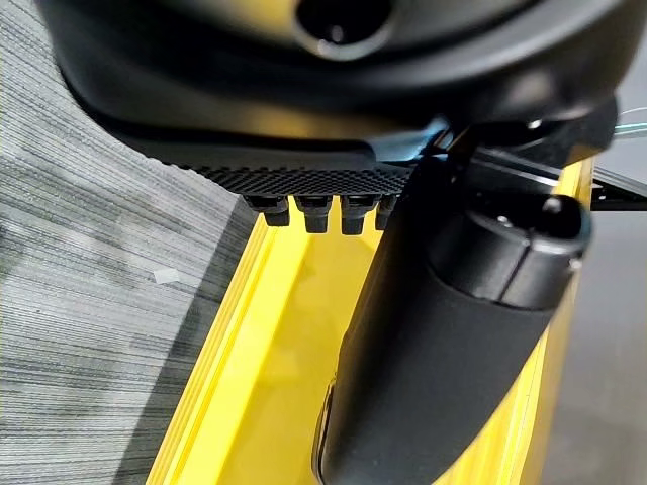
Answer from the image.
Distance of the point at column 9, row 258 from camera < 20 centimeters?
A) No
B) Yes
A) No
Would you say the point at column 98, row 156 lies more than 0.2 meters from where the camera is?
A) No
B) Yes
B) Yes
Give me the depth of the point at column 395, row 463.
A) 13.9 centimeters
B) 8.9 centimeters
B) 8.9 centimeters
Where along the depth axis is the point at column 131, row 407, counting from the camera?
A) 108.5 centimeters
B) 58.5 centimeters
B) 58.5 centimeters
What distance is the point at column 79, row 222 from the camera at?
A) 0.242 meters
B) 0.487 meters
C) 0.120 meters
B) 0.487 meters
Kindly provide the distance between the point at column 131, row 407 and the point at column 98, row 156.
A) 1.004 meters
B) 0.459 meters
B) 0.459 meters
